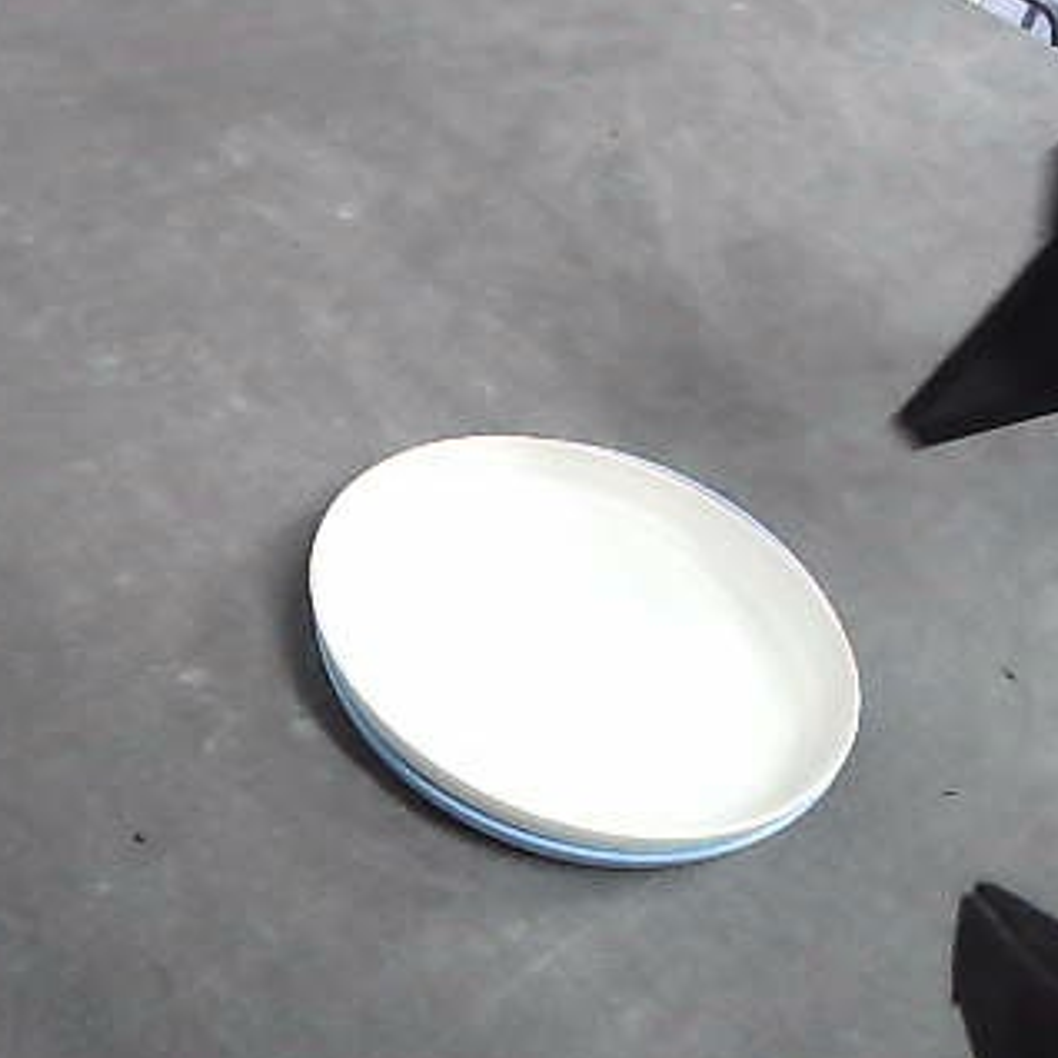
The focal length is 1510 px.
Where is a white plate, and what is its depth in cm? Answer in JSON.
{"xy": [573, 637], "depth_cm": 56.4}
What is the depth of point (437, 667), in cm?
54.2
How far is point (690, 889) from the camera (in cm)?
50.5
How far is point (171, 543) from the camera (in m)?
0.57
